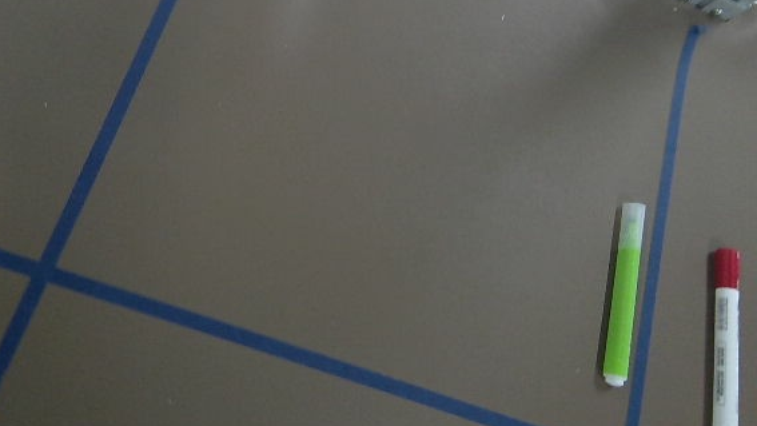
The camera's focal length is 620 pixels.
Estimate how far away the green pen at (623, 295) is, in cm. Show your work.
Actual size ≈ 13.4 cm
Opposite edges: (614, 386), (633, 203)
Size in the image = √((633 - 614)² + (386 - 203)²) = 184 px
Distance from the camera = focal length × actual size / size in the image = 620 × 13.4 / 184 = 45.2 cm
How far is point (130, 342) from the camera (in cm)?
37.5
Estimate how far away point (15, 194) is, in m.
0.381
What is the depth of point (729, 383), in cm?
44.0
